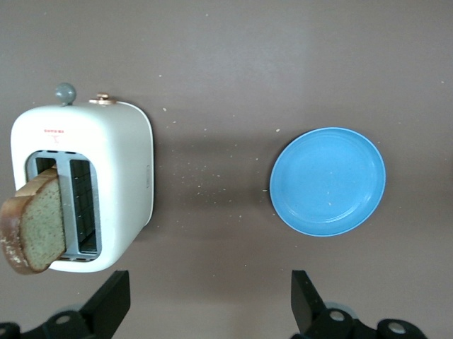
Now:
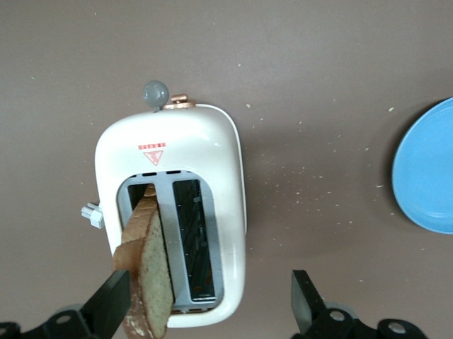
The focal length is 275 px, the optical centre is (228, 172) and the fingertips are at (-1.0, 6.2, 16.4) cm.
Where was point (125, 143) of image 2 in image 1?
[34, 126]
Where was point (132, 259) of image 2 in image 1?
[16, 207]
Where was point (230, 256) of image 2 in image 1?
[107, 221]
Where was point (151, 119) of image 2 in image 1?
[56, 111]
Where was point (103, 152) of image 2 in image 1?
[17, 129]
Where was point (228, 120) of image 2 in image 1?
[144, 119]
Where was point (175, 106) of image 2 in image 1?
[98, 101]
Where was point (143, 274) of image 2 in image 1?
[26, 219]
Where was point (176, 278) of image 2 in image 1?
[68, 233]
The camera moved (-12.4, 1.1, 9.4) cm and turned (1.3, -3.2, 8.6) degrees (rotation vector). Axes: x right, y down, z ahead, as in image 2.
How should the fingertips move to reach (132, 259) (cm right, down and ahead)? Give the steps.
In image 1: (16, 207)
Lens distortion: small
With the camera's turn undone = (16, 207) rotated by (-1.3, 3.2, -8.6) degrees = (46, 241)
Disparity in x = 46 - 132 = -86 px
Pixels from centre = 46 - 228 = -182 px
Depth = (focal length × move right - pixels from centre × move ahead) / disparity = (275 × (-12.4) - (-182) × 9.4) / (-86) = (-3410 - (-1710.8)) / (-86) = -1699.2 / (-86) = 19.8 cm
Right of the camera = (x - centre x) × depth / focal length = (132 - 228) × 19.8 / 275 = -6.9 cm
Down from the camera = (y - centre y) × depth / focal length = (259 - 172) × 19.8 / 275 = 6.3 cm
From the fingertips = (right, down, depth) - fingertips = (-6.9, 6.3, 19.8) - (-1.0, 6.2, 16.4) = (-5.9, 0.1, 3.4) cm
Would the fingertips close on that exact spot? no
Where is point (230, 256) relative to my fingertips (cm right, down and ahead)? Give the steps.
In image 1: (107, 221)
Lens distortion: small
With the camera's turn undone = (107, 221) rotated by (-1.3, 3.2, -8.6) degrees = (133, 242)
Disparity in x = 133 - 230 = -97 px
Pixels from centre = 133 - 228 = -95 px
Depth = (focal length × move right - pixels from centre × move ahead) / disparity = (275 × (-12.4) - (-95) × 9.4) / (-97) = (-3410 - (-893)) / (-97) = -2517 / (-97) = 25.9 cm
Right of the camera = (x - centre x) × depth / focal length = (230 - 228) × 25.9 / 275 = 0.2 cm
Down from the camera = (y - centre y) × depth / focal length = (256 - 172) × 25.9 / 275 = 7.9 cm
From the fingertips = (right, down, depth) - fingertips = (0.2, 7.9, 25.9) - (-1.0, 6.2, 16.4) = (1.2, 1.7, 9.5) cm
Would the fingertips close on that exact spot? no
